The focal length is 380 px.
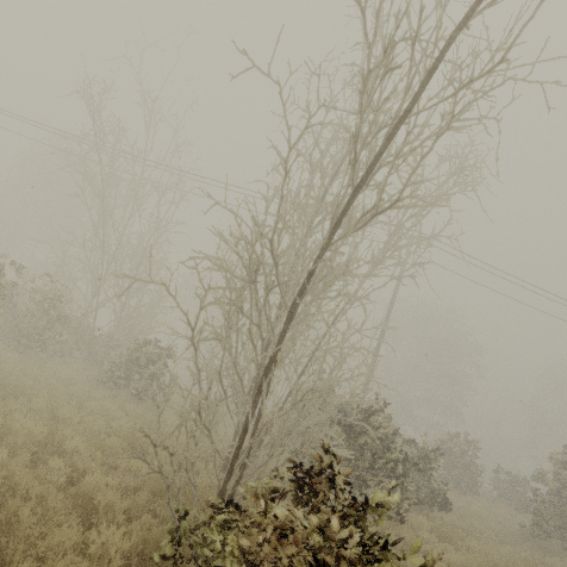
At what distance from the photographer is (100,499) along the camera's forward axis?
532cm

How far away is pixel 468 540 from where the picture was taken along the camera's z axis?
11.1 metres

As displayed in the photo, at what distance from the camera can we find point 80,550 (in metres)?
4.80

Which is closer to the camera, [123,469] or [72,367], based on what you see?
[123,469]

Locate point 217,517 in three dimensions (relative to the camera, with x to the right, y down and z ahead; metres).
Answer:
(-0.58, 2.03, 3.10)

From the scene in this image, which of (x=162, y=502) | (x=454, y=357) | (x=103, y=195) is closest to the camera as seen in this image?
(x=162, y=502)

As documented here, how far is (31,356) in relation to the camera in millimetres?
14486

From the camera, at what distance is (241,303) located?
219 inches

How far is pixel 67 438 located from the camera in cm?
732

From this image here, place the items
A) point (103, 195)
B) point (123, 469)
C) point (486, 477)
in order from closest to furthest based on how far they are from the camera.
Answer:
point (123, 469)
point (103, 195)
point (486, 477)

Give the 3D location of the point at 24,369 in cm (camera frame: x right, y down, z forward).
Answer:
(-855, 287, 1181)

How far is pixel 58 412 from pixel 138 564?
5.50m

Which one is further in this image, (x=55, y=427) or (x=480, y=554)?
(x=480, y=554)

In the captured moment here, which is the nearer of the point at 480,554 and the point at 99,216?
the point at 480,554

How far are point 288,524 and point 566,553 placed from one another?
1892cm

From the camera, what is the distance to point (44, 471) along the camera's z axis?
620cm

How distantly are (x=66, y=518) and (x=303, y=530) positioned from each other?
14.9 ft

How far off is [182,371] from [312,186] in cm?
3159

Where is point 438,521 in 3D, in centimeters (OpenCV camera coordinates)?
(447, 690, 1074)
